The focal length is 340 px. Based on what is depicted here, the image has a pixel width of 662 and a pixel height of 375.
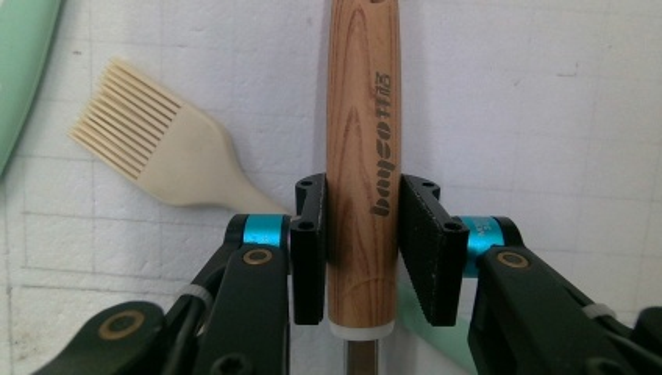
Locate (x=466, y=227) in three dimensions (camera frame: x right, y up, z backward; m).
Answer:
(0.027, -0.008, -0.067)

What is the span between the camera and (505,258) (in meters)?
0.067

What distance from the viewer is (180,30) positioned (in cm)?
10.9

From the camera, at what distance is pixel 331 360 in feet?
0.398

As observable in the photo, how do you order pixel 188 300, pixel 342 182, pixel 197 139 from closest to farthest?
pixel 188 300, pixel 342 182, pixel 197 139

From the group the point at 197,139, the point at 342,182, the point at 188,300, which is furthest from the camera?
the point at 197,139

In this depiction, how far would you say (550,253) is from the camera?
0.116 m

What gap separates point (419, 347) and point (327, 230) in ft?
0.210

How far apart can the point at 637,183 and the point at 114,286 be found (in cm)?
18.3

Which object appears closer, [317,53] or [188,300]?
[188,300]

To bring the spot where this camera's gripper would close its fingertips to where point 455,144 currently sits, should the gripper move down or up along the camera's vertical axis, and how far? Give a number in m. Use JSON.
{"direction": "up", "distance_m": 0.021}

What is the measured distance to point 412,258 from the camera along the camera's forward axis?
0.082 m

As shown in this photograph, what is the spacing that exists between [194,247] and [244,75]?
61 millimetres

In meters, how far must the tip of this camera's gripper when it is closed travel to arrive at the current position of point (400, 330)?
0.045

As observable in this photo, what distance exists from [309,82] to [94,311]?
11.1 cm

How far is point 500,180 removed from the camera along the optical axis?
0.113 meters

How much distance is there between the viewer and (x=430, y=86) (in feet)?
0.360

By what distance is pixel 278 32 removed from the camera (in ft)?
0.356

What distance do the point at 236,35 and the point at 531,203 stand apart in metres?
0.112

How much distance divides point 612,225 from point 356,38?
10.7 centimetres

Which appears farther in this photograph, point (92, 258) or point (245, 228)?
point (92, 258)

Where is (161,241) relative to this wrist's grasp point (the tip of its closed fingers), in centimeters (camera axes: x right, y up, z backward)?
(-6.8, -1.1, -0.3)

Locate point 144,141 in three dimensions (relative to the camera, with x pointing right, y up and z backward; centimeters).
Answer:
(-6.1, 1.5, -11.0)

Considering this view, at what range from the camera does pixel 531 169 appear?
11.3cm

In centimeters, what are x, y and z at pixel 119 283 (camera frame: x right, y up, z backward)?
(-7.5, -3.4, -11.9)

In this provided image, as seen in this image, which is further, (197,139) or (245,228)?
(197,139)

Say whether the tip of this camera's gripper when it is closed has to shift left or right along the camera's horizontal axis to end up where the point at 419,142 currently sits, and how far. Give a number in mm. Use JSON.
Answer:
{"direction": "right", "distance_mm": 19}
